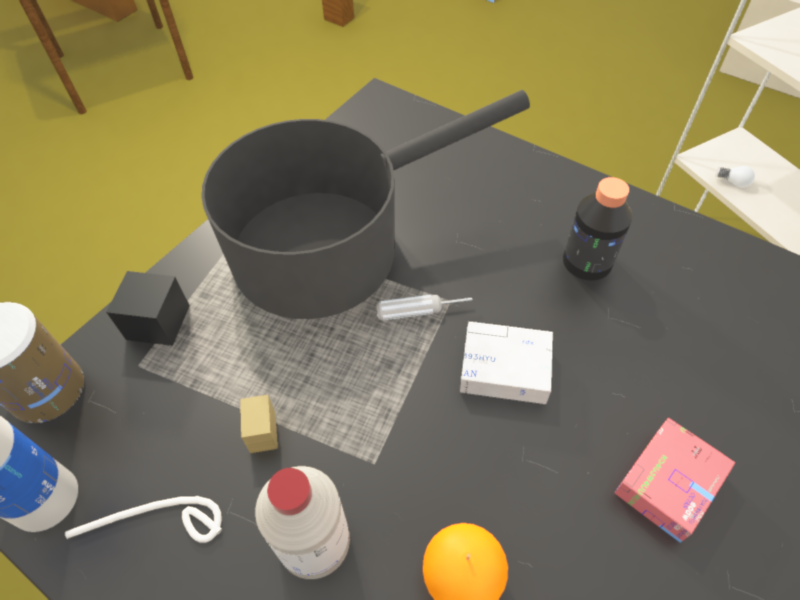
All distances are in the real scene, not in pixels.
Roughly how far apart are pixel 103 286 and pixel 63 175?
503mm

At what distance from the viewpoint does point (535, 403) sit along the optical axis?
62.2 centimetres

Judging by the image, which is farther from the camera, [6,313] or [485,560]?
[6,313]

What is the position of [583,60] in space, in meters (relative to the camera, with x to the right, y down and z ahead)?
(0.664, -0.867, 2.255)

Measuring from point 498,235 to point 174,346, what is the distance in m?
0.392

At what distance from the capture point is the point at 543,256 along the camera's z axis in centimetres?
73.2

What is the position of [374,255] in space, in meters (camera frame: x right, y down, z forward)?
(-0.027, -0.047, 0.654)

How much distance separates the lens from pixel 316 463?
590 mm

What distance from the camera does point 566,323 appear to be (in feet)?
2.221

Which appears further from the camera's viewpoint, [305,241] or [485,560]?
[305,241]

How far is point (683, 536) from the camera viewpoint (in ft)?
1.744

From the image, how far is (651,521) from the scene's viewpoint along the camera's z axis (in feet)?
1.816

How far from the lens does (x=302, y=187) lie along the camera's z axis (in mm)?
783

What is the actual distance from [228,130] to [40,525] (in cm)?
171.2

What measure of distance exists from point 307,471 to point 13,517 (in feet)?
0.863

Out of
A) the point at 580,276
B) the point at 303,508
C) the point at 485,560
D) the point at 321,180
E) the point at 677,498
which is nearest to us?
the point at 303,508

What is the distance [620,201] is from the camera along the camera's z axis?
0.628 meters
